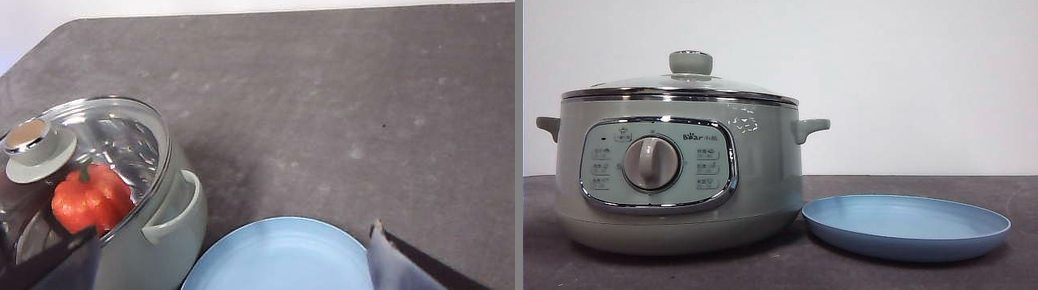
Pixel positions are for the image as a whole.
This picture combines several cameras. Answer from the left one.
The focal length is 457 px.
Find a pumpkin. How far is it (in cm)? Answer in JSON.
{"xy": [91, 198], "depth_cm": 47.0}
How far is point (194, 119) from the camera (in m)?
0.68
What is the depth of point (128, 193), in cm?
50.3
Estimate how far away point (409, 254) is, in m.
0.11
